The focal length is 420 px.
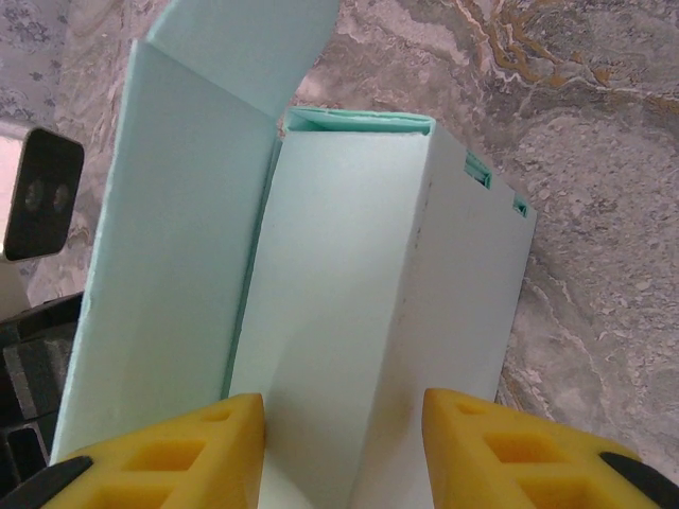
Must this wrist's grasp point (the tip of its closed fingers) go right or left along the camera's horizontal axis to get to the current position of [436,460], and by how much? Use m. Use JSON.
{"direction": "right", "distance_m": 0.018}

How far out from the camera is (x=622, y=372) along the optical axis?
13.8cm

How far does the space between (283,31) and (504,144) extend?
0.387 feet

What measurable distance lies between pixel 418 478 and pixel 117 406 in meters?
0.073

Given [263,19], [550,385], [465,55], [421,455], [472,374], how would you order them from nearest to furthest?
[263,19] < [421,455] < [472,374] < [550,385] < [465,55]

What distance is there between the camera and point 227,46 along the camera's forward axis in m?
0.076

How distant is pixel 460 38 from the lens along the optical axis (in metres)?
0.187

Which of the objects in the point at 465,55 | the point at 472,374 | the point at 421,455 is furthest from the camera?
the point at 465,55

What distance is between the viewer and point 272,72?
0.086 meters

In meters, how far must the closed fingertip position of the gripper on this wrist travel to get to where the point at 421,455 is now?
0.026

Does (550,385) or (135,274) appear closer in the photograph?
(135,274)

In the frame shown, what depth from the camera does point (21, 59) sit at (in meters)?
0.511

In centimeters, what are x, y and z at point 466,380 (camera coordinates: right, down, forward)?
(3.8, 3.8, 12.5)

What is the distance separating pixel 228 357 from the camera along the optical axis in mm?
98

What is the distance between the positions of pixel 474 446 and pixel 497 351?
0.090 meters

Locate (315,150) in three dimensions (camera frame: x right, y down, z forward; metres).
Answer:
(-0.005, -0.023, 0.090)

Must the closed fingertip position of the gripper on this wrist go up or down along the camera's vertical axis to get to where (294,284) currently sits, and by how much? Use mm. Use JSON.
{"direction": "up", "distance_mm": 29}

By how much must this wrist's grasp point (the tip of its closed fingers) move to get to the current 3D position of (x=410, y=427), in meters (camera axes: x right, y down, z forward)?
(0.015, 0.004, 0.001)

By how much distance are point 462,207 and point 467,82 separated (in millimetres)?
113

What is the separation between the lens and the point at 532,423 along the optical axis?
2.88 inches

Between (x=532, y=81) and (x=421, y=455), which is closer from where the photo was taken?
(x=421, y=455)

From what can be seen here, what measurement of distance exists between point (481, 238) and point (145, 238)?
8.1cm

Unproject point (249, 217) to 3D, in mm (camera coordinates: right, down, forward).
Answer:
(-21, -8, 93)

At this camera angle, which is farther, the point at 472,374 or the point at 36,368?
the point at 472,374

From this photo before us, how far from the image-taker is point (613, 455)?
0.063 metres

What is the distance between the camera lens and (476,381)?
0.440 ft

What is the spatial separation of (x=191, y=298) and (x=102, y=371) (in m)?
0.021
